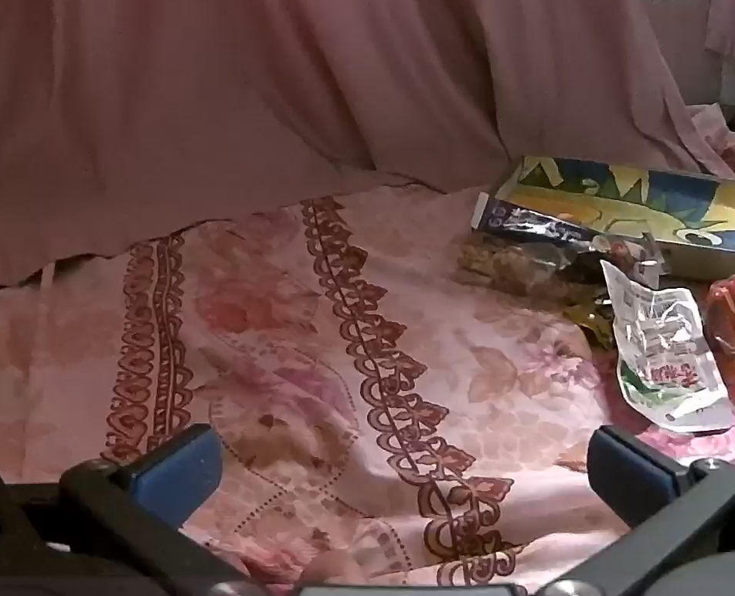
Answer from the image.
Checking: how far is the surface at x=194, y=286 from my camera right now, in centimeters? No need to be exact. 50 cm.
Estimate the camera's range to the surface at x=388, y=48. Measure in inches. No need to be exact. 28 in.
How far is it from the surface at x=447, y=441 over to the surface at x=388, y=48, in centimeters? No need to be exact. 56 cm.
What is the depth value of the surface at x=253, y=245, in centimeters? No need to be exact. 56 cm.
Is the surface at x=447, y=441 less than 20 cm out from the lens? No.
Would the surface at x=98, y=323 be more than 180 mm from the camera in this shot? Yes.
